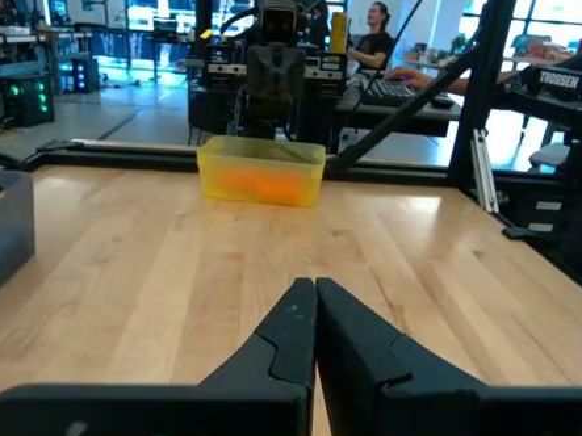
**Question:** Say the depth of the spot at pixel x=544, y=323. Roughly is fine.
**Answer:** 40 cm.

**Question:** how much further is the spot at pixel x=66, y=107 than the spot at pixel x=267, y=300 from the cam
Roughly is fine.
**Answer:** It's 421 cm deeper.

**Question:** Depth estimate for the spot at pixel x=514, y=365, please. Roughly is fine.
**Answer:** It's roughly 34 cm from the lens.

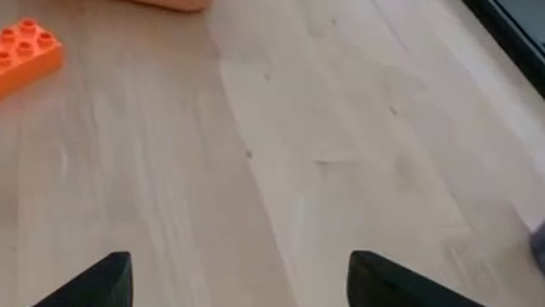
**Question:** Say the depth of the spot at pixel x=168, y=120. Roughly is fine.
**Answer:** 33 cm.

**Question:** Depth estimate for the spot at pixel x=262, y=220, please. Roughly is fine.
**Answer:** It's roughly 31 cm from the lens.

